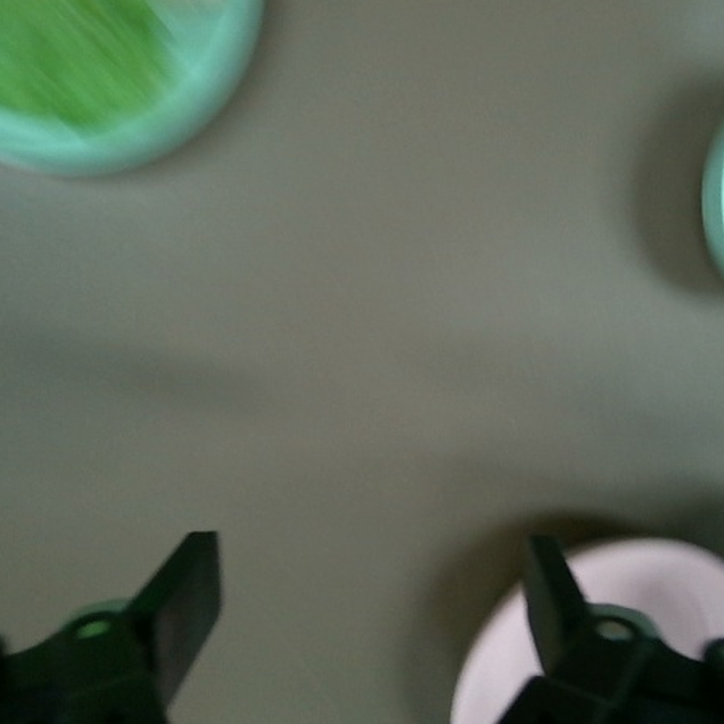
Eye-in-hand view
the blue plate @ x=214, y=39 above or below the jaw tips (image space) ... above
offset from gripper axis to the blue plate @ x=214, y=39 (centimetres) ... left: 9; up: 20
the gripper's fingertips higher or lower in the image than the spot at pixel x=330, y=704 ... higher
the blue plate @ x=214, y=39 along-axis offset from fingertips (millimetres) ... 168
